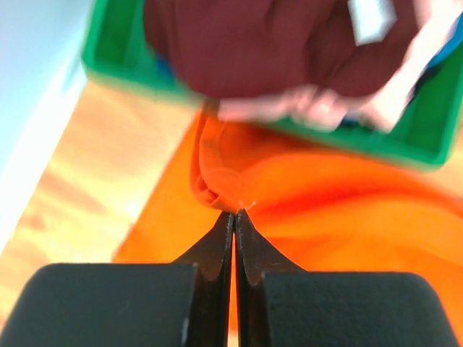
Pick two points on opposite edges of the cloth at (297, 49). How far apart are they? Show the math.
Physical span ≈ 22.9 cm
Edge pixels: (154, 49), (406, 49)
Span in the image = 406 - 154 = 252 px
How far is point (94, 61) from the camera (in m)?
0.260
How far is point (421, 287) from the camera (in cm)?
3.2
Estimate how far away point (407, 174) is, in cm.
32.6
